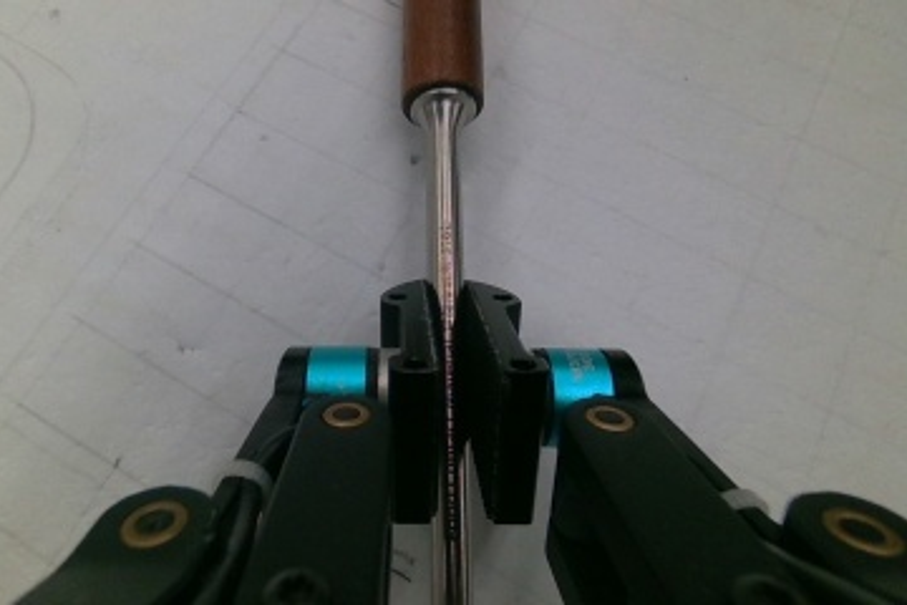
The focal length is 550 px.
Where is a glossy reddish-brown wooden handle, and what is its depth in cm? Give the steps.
Pixel: (442, 59)
Endpoints: (404, 61), (482, 61)
Size in the image = 482 - 404 = 78 px
True size: about 1.4 cm
Depth = focal length * true size / size in the image = 550 * 1.4 / 78 = 9.9 cm
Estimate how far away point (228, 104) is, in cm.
12.8
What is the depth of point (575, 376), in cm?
7.6
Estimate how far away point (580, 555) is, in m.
0.07
